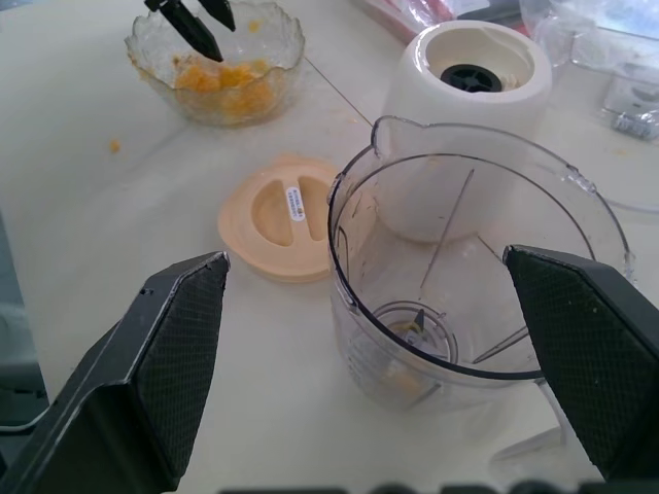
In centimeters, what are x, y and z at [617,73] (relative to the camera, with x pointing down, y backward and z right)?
(-20.6, -47.1, 34.2)

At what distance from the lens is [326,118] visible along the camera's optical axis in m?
0.461

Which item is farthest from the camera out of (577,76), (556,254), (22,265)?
(577,76)

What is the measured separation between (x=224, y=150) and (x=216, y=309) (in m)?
0.365

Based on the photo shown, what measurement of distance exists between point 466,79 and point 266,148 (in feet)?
0.702

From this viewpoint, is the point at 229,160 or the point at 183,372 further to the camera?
the point at 229,160

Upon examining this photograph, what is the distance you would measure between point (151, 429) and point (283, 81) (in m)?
0.402

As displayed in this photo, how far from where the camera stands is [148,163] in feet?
1.367

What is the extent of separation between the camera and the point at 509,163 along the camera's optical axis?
204 mm

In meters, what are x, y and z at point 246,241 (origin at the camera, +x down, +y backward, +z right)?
(-0.006, -0.346, -0.067)

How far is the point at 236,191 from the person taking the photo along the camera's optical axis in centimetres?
37.1

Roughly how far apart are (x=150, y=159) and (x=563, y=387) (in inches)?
16.86

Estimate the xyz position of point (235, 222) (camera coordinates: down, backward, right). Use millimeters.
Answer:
(-22, -356, -80)

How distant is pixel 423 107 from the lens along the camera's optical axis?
28.6cm

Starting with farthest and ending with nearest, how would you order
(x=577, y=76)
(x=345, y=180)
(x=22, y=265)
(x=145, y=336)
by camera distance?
(x=577, y=76)
(x=22, y=265)
(x=345, y=180)
(x=145, y=336)

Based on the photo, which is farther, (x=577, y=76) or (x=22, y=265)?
(x=577, y=76)

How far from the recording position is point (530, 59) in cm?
29.4

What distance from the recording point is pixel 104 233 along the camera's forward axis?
14.68 inches

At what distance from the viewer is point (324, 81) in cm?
49.4

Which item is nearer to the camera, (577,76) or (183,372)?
(183,372)

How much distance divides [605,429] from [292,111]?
0.446m

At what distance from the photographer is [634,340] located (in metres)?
0.060

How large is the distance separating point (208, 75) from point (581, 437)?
0.452 metres
